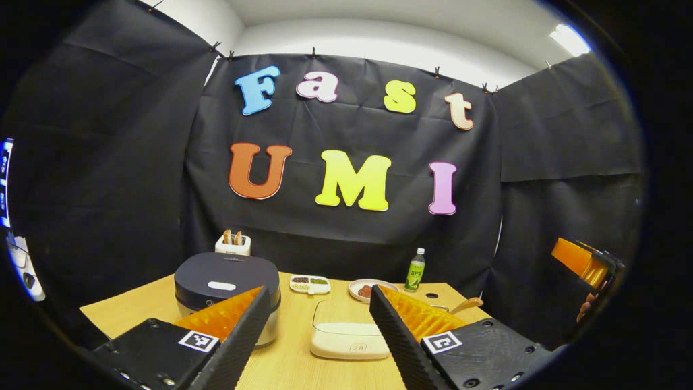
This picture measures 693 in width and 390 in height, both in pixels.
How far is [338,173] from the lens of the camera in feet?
3.229

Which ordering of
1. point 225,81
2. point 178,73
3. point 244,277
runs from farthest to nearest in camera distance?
point 225,81
point 178,73
point 244,277

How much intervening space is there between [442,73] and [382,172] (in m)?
0.891

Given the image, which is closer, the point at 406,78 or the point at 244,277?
the point at 244,277

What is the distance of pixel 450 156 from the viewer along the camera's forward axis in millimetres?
989

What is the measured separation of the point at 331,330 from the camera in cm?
40.2

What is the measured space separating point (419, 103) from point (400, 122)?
0.625 feet

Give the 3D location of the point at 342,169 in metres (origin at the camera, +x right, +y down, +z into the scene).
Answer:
(-0.019, -0.136, 0.988)

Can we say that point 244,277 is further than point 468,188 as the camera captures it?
No

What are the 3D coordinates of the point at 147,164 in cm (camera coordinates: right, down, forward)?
(-86.1, -15.2, 63.0)

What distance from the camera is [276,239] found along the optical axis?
3.008 ft

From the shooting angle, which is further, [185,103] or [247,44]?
[247,44]

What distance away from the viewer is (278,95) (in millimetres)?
971

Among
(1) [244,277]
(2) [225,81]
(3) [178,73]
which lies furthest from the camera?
(2) [225,81]

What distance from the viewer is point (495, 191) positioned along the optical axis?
0.907 metres

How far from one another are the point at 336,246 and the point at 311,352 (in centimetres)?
62.2

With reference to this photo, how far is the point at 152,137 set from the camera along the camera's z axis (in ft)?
2.056

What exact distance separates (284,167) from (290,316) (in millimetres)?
712

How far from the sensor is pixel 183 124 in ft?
2.591

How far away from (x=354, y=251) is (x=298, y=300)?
16.28 inches

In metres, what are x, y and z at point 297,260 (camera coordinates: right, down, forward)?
(-0.220, 0.345, 0.929)

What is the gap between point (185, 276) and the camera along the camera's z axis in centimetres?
30.7

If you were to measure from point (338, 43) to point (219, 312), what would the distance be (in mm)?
1541
